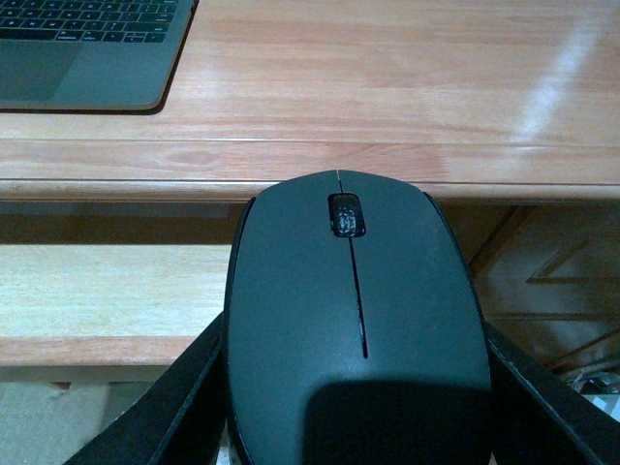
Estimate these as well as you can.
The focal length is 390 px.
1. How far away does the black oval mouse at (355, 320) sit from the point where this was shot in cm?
7.8 cm
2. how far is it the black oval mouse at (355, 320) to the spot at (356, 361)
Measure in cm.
0.8 cm
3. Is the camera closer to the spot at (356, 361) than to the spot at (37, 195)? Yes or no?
yes
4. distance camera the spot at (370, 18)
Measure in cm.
34.7 cm
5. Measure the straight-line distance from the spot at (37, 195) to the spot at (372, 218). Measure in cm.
21.0 cm
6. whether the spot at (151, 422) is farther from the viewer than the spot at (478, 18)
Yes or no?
no
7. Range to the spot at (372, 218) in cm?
9.3 cm
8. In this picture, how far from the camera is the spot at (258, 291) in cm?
8.3 cm
